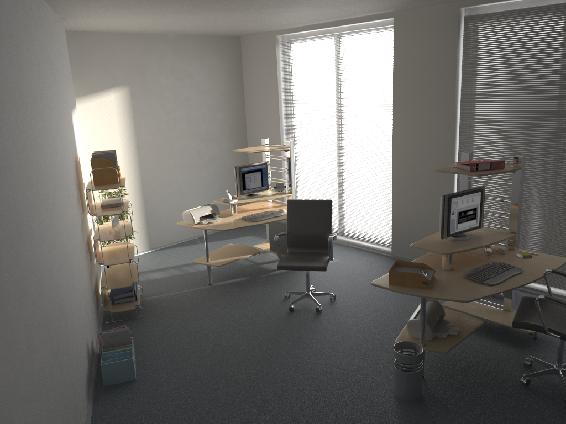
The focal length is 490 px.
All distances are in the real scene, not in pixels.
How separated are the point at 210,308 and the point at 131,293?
832 mm

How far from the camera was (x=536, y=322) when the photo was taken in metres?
3.45

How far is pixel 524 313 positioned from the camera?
3.58 meters

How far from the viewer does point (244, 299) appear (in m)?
5.34

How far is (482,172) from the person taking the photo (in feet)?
13.1

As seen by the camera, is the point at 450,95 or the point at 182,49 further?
the point at 182,49

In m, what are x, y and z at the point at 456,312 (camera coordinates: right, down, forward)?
(1.49, 0.86, 4.22)

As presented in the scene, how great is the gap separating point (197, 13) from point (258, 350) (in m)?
3.40

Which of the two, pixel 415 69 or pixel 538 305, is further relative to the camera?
pixel 415 69

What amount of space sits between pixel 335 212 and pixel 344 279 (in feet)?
4.97

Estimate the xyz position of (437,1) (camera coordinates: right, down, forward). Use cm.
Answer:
(159, -216, 503)

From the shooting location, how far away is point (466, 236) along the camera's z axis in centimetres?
423

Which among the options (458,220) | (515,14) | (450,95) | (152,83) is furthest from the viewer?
(152,83)

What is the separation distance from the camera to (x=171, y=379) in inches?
155

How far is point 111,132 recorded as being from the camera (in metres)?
6.43

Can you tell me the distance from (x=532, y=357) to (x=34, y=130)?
154 inches

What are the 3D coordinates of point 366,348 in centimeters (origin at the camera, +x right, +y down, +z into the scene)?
(73, 118, 425)

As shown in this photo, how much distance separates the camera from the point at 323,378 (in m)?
3.85

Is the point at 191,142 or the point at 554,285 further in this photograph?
the point at 191,142

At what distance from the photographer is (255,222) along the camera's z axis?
5599mm

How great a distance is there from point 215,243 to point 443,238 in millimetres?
3972

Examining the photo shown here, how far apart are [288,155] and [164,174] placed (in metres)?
2.01

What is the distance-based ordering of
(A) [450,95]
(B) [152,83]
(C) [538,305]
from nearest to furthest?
(C) [538,305] → (A) [450,95] → (B) [152,83]
